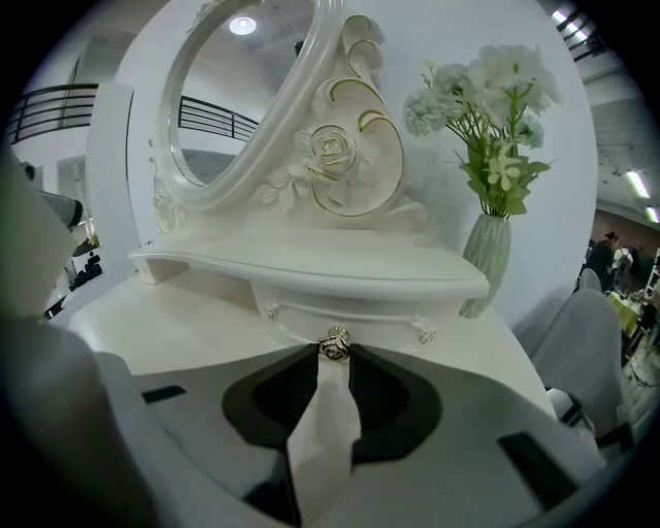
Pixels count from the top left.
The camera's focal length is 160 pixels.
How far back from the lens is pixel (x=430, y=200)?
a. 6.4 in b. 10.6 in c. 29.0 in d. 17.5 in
a.
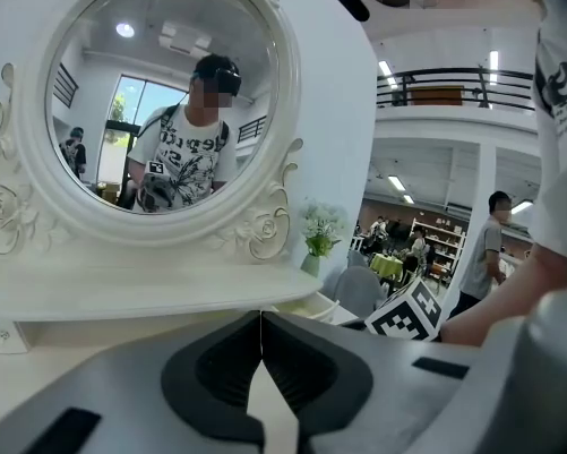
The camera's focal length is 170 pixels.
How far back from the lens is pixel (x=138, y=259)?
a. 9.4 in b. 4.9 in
a.
